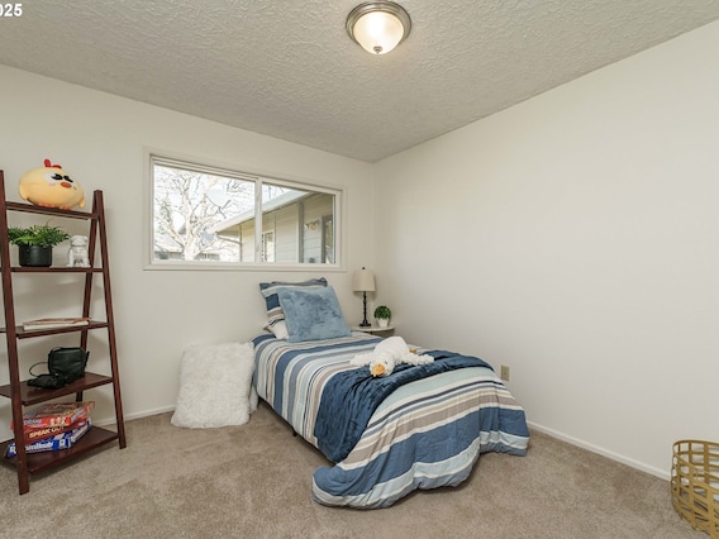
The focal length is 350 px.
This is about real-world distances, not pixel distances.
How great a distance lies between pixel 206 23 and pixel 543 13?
1713 millimetres

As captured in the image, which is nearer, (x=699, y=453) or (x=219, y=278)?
(x=699, y=453)

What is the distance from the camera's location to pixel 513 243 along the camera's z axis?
2632 mm

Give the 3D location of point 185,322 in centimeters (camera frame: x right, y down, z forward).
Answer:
(-142, 43, 287)

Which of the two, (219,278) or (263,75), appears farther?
(219,278)

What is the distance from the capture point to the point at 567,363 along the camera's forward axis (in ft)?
7.57

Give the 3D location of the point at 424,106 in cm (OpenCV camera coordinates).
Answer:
(51, -126, 266)

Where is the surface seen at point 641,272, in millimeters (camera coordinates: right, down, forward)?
(1651, 18, 1975)

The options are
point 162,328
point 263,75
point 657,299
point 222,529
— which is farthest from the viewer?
point 162,328

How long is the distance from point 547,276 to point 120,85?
129 inches

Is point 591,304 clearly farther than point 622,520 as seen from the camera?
Yes

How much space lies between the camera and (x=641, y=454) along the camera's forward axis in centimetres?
196

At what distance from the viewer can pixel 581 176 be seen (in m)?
2.24

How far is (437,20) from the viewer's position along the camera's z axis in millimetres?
1761

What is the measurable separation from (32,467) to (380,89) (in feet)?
9.76

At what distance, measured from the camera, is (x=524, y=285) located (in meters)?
2.55

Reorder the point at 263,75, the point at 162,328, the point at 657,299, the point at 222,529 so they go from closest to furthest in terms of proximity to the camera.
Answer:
the point at 222,529 → the point at 657,299 → the point at 263,75 → the point at 162,328

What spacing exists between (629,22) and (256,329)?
3312mm

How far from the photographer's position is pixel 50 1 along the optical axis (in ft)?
5.67

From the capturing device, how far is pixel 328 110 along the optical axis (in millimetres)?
2745

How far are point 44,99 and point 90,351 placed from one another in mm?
1730

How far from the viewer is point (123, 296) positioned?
2.63 meters

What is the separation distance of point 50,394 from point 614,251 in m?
3.33
